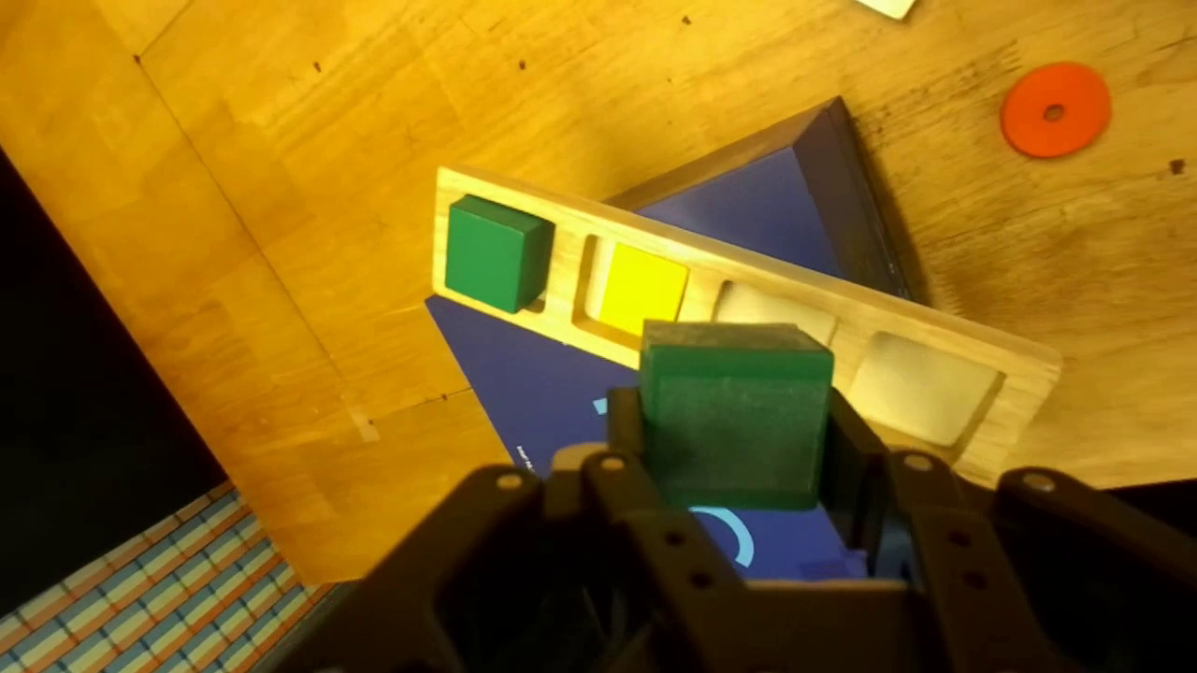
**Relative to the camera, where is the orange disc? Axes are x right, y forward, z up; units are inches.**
(7.2, 10.8, 3.7)

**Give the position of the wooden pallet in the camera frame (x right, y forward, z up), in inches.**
(4.4, 8.6, -0.5)

